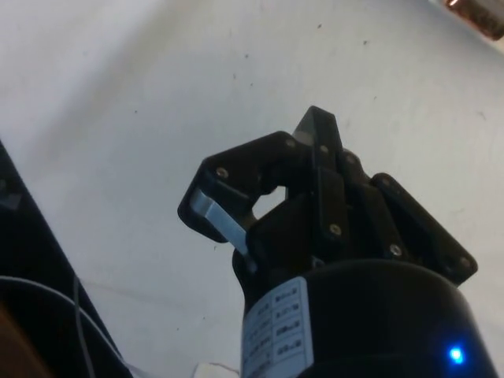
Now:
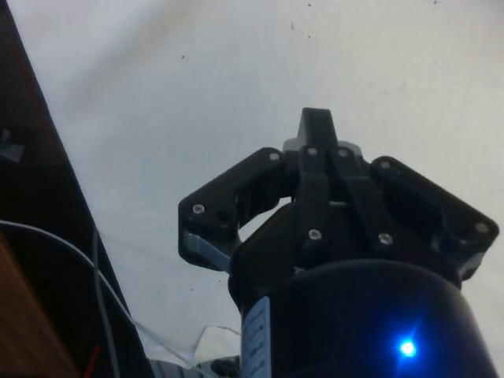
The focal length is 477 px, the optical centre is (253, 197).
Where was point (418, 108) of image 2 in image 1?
[366, 140]
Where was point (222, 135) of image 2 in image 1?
[184, 179]
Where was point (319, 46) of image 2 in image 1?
[262, 91]
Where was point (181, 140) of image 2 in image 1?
[146, 187]
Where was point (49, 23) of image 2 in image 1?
[6, 90]
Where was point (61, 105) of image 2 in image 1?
[27, 164]
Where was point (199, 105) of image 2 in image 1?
[158, 154]
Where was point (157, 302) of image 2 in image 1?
[145, 343]
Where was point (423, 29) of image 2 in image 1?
[357, 68]
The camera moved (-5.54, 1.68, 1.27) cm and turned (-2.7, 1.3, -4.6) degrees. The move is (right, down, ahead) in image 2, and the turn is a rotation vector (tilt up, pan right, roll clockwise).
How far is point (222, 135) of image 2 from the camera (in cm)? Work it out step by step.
Match in image 1: (184, 179)
Lens distortion: small
Without the rotation = (184, 179) rotated by (2.7, -1.3, 4.6) degrees = (175, 150)
Shift in x = 175 - 222 = -47 px
Pixels from centre = 175 - 253 = -78 px
Depth = (focal length × move right - pixels from centre × move ahead) / shift = (477 × (-5.54) - (-78) × 1.27) / (-47) = (-2642.58 - (-99.06)) / (-47) = -2543.52 / (-47) = 54.1 cm
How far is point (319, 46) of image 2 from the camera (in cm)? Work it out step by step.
Match in image 1: (262, 91)
Lens distortion: small
Without the rotation = (262, 91) rotated by (2.7, -1.3, 4.6) degrees = (261, 68)
Shift in x = 261 - 319 = -58 px
Pixels from centre = 261 - 253 = 8 px
Depth = (focal length × move right - pixels from centre × move ahead) / shift = (477 × (-5.54) - 8 × 1.27) / (-58) = (-2642.58 - 10.16) / (-58) = -2652.74 / (-58) = 45.7 cm
